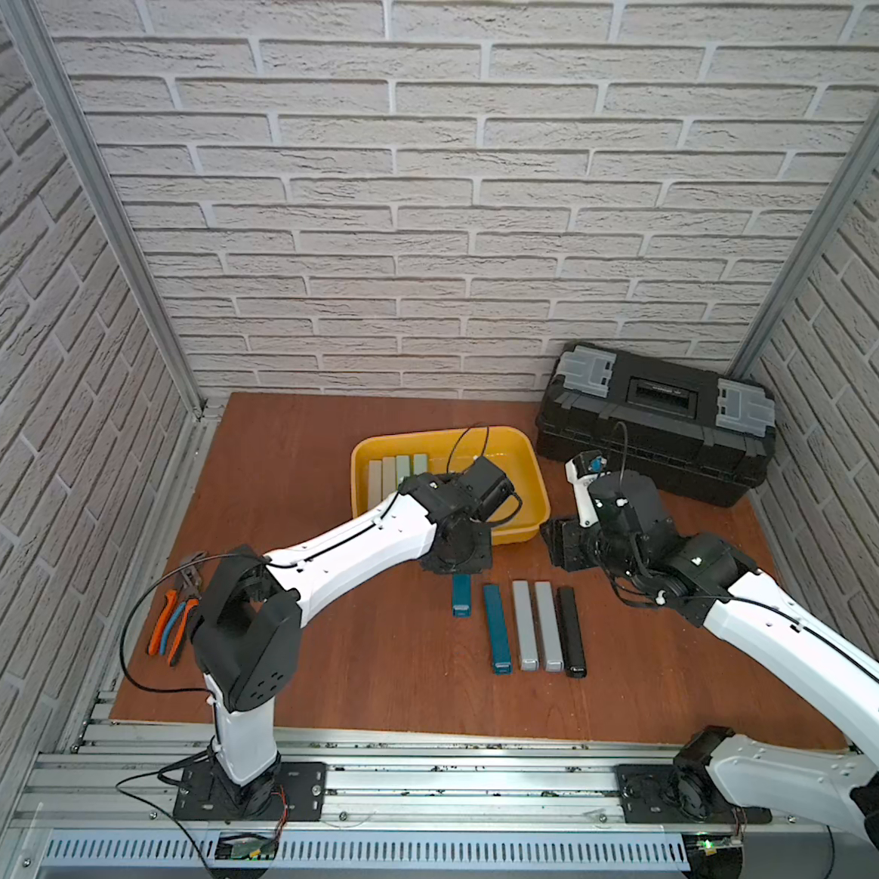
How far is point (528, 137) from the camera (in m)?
0.841
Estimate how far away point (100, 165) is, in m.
0.860
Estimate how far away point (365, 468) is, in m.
1.068
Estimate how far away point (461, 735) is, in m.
0.813
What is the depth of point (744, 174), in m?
0.883
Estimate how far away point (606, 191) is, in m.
0.905
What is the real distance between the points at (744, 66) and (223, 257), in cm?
87.2
